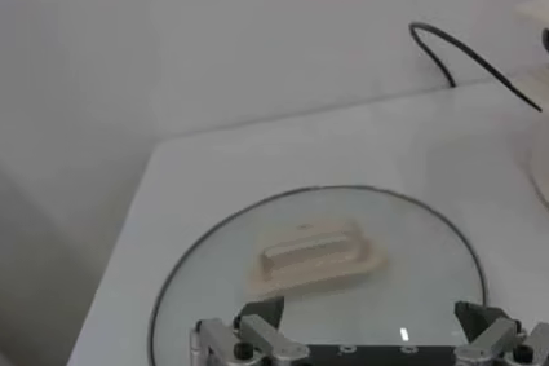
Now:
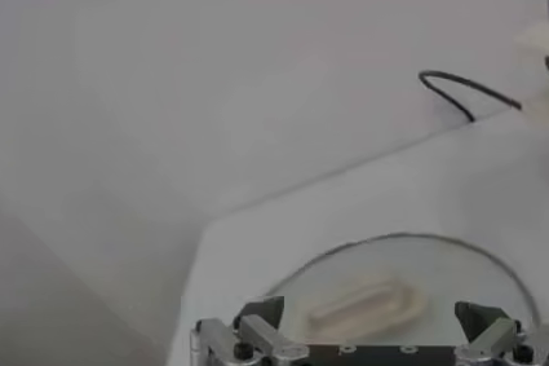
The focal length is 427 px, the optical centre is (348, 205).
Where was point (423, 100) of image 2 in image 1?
[407, 53]
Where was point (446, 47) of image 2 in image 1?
[442, 2]
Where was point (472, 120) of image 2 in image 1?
[452, 85]
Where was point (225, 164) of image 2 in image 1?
[189, 82]
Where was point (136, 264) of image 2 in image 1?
[77, 172]
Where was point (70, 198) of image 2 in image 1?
[7, 87]
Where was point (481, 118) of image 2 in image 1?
[462, 84]
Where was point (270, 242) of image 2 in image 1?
[227, 173]
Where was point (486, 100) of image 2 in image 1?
[471, 66]
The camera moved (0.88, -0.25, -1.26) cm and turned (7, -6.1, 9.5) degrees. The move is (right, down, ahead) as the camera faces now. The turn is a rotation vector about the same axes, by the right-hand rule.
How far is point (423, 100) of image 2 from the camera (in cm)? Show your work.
In image 1: (407, 53)
Lens distortion: small
Corrected for the turn = (407, 53) rotated by (-7, 6.1, -9.5) degrees = (430, 96)
Parallax in x = 430 - 423 = 7 px, too small to triangulate
Depth ~ 63.5 cm
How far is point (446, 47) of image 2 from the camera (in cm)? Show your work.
In image 1: (442, 2)
Lens distortion: small
Corrected for the turn = (442, 2) rotated by (-7, 6.1, -9.5) degrees = (455, 43)
Parallax in x = 455 - 446 = 9 px, too small to triangulate
Depth ~ 60.3 cm
